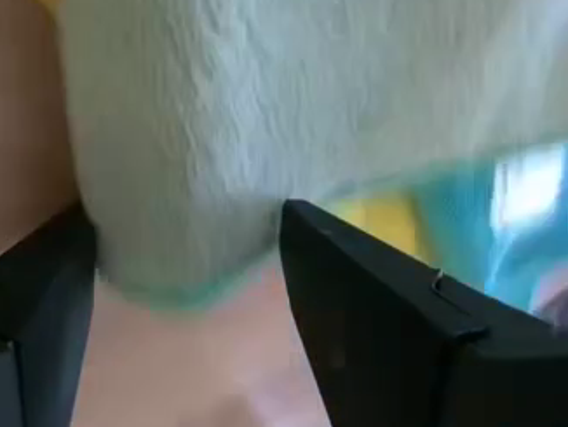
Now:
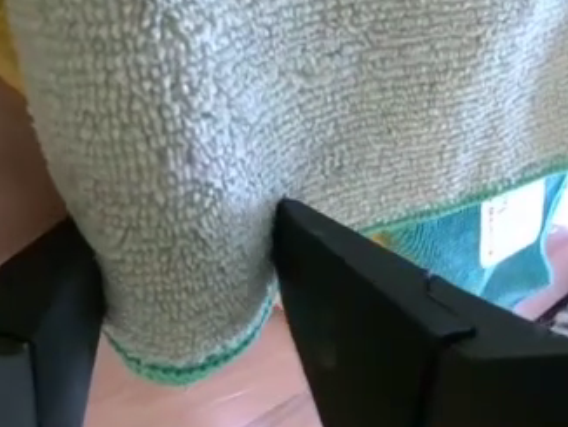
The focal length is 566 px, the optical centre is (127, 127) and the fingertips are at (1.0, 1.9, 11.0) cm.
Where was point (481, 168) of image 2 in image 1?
[500, 126]
